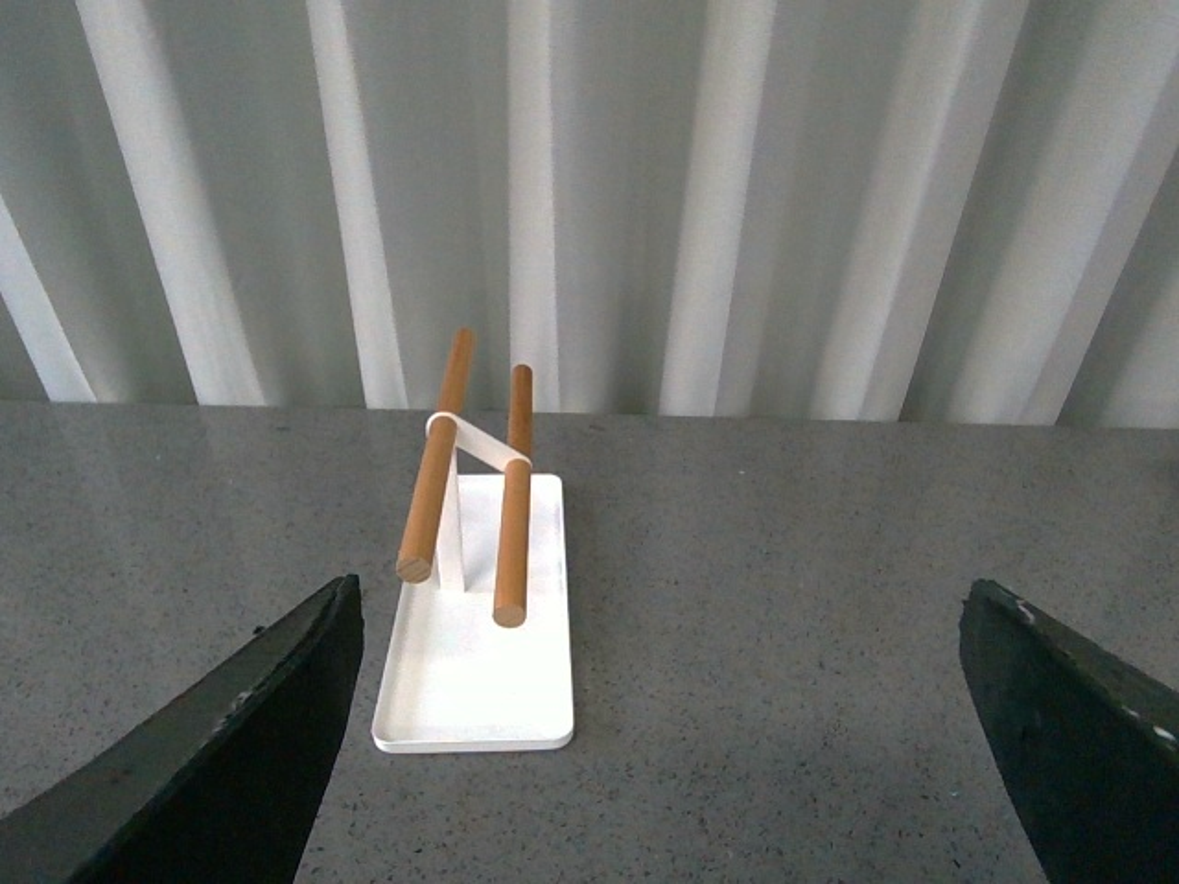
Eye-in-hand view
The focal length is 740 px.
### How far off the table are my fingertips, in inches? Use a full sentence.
The fingertips are 10.7 inches off the table.

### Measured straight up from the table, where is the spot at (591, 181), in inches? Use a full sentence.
The spot at (591, 181) is 8.5 inches above the table.

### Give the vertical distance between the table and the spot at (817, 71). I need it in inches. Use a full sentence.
Relative to the table, the height of the spot at (817, 71) is 11.9 inches.

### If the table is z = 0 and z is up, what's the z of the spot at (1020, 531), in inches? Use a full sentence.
Relative to the table, the height of the spot at (1020, 531) is 0.0 inches.

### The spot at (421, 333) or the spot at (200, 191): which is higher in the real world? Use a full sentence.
Of the spot at (421, 333) and the spot at (200, 191), the spot at (200, 191) is higher.

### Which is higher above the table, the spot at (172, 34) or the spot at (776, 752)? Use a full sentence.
The one that's higher is the spot at (172, 34).

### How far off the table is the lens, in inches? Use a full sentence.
The lens's height over the table is 13.5 inches.

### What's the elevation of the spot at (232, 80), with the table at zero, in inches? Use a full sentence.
Relative to the table, the height of the spot at (232, 80) is 11.0 inches.

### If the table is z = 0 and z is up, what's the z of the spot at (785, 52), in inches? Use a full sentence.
The spot at (785, 52) is 12.4 inches above the table.

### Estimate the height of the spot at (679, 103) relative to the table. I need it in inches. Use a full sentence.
The spot at (679, 103) is 10.9 inches above the table.

